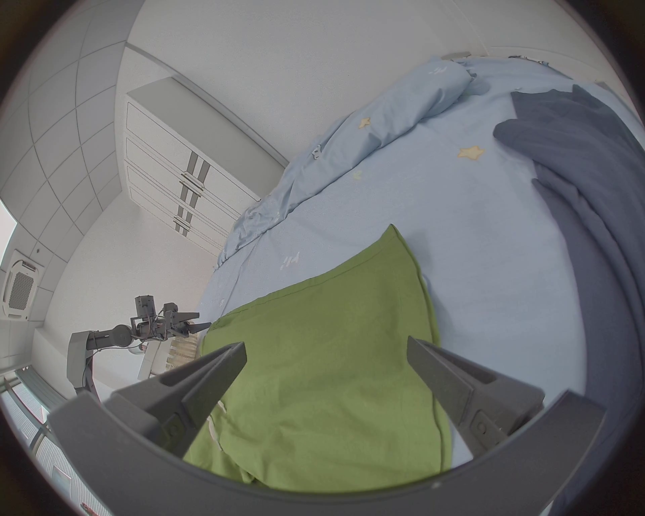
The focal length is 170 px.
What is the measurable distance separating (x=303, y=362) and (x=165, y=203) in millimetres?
2299

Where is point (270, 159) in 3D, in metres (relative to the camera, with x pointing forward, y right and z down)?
(1.414, -0.468, -0.899)

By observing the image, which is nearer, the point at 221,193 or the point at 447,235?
the point at 447,235

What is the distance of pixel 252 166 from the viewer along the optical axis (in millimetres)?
1252

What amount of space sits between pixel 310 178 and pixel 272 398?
47.3 centimetres

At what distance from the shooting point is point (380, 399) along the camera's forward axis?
0.095m

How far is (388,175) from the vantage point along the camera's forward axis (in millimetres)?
254

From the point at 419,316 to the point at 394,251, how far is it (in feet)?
0.217

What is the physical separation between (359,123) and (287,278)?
0.388 meters

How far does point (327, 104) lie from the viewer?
100.3 centimetres

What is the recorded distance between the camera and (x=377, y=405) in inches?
3.71

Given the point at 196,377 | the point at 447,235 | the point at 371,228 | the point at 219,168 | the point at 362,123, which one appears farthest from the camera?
the point at 219,168

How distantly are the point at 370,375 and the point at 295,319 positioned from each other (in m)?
0.115

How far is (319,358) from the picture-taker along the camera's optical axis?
0.467 feet

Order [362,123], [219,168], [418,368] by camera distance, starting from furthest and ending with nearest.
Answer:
1. [219,168]
2. [362,123]
3. [418,368]

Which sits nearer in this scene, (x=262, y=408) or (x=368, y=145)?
(x=262, y=408)

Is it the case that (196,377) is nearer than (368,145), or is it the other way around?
(196,377)

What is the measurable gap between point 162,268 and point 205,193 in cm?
168.0

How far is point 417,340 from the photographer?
0.081m

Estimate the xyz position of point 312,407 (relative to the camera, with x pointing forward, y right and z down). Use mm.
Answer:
(123, -8, 129)

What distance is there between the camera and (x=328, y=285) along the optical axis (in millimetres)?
200

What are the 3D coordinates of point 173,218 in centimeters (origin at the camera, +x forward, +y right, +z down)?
(169.2, -181.2, -48.5)

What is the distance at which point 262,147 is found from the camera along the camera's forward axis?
1369mm
